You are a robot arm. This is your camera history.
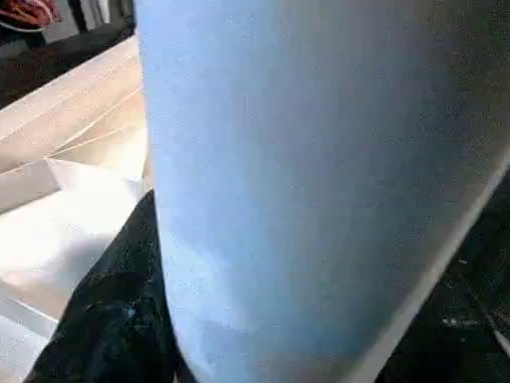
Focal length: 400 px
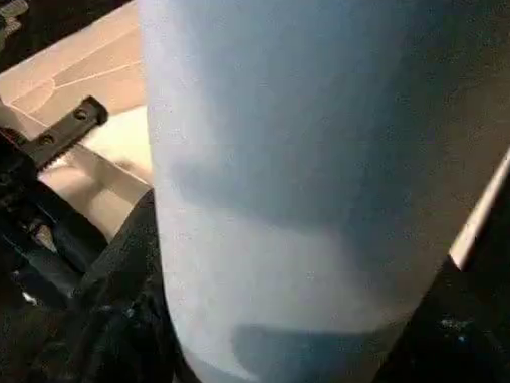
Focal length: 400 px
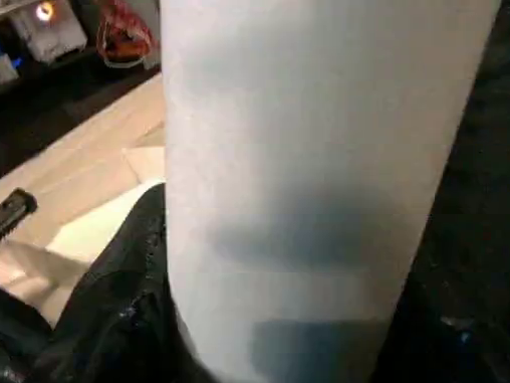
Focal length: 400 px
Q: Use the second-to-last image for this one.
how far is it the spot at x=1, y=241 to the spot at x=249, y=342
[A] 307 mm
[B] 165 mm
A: B
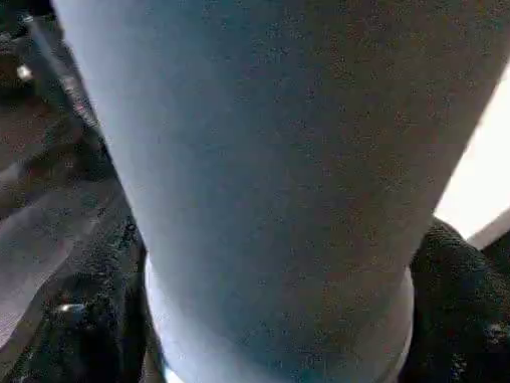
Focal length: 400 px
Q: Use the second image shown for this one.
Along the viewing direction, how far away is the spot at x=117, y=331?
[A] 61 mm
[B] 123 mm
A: A
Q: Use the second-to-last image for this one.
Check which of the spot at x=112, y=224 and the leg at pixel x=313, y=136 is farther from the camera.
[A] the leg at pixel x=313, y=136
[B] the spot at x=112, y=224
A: B
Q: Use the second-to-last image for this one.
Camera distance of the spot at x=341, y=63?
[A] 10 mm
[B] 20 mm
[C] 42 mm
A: C
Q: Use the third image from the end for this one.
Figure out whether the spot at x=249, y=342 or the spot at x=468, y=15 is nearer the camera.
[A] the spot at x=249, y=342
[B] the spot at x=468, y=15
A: B
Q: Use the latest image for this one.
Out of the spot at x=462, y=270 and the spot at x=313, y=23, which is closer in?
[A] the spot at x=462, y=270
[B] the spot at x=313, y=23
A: B
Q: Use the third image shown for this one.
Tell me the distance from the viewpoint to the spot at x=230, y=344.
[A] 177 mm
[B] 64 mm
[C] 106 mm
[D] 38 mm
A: B
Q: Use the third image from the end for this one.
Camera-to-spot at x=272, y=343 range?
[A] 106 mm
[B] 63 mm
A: B
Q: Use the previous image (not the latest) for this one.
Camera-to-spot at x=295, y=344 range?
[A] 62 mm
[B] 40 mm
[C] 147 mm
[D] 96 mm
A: A
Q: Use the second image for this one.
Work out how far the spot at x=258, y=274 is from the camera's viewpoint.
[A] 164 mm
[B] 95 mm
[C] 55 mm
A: C
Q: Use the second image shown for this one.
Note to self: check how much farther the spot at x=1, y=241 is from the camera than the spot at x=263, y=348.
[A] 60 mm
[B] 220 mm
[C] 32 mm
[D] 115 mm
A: D
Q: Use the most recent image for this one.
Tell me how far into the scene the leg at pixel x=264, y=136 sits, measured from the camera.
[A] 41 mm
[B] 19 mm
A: A
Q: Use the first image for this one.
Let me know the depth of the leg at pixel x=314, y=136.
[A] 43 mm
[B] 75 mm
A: A
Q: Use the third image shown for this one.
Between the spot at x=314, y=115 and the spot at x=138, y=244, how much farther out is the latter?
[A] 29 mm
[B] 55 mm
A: A
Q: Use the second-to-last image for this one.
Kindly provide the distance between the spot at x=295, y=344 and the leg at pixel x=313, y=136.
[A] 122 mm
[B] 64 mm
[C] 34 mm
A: C
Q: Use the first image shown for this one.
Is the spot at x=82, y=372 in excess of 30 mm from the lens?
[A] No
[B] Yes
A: B
